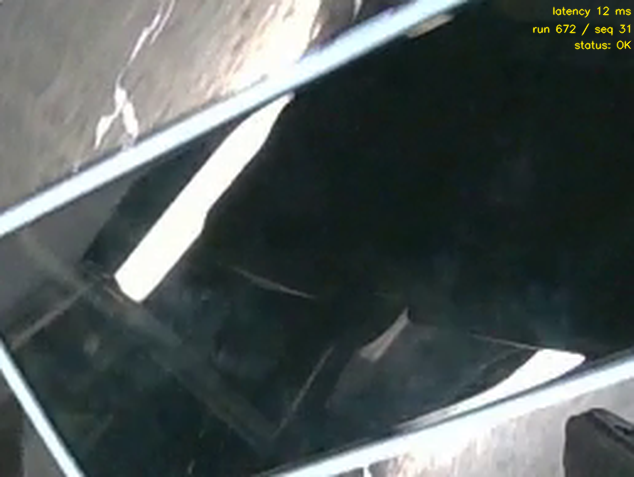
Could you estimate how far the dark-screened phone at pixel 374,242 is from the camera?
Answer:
roughly 17.6 centimeters
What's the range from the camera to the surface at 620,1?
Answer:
roughly 15.3 centimeters
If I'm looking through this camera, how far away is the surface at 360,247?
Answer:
roughly 17.6 centimeters
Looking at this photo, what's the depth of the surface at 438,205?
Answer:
roughly 17.1 centimeters
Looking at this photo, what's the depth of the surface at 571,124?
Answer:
roughly 16.1 centimeters
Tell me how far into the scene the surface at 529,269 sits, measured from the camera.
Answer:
roughly 17.0 centimeters
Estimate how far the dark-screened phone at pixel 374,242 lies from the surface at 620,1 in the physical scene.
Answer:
roughly 5.8 centimeters
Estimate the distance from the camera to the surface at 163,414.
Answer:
roughly 19.8 centimeters
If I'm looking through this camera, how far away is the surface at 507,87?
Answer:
roughly 16.1 centimeters
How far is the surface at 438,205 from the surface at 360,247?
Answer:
roughly 1.7 centimeters
